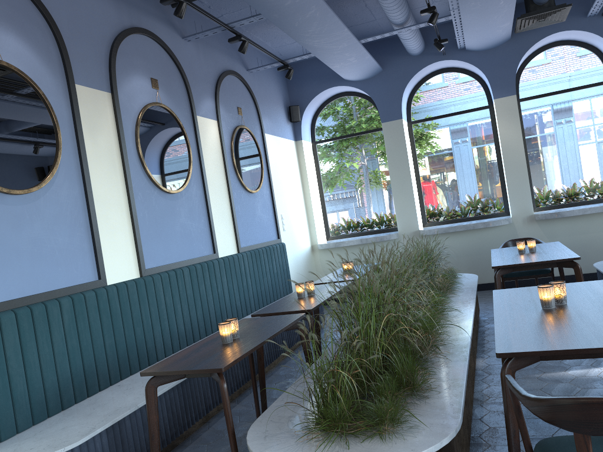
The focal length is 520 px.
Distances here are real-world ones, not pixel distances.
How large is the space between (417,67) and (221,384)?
635cm

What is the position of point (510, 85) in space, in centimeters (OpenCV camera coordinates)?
(291, -196, 728)

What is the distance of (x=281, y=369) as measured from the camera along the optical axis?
508 cm

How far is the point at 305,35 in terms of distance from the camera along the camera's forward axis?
18.5 feet

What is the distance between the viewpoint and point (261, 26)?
21.6 ft

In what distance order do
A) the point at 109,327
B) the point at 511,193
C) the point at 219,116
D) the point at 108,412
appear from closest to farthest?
the point at 108,412 < the point at 109,327 < the point at 219,116 < the point at 511,193

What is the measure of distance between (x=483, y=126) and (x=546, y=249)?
10.7 feet

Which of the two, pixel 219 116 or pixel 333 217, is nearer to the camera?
pixel 219 116

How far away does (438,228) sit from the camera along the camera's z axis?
24.4 ft

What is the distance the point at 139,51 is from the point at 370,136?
180 inches

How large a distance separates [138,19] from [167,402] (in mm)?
3397

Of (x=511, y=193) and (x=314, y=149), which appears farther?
(x=314, y=149)

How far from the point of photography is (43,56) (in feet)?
12.0

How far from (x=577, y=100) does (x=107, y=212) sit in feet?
21.8

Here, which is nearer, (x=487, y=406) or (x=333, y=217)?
(x=487, y=406)

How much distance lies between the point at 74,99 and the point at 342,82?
16.4 ft

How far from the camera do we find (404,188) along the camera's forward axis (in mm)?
7858

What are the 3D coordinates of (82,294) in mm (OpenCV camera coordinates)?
(-1511, 474, 3607)

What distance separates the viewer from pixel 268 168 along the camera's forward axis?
7.12 meters

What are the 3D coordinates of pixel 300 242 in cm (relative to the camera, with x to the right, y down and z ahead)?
(-2, 25, 792)

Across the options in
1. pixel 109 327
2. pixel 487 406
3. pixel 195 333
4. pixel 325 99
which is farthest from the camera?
pixel 325 99

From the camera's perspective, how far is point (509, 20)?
634 centimetres

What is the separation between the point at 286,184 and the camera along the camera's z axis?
773 cm
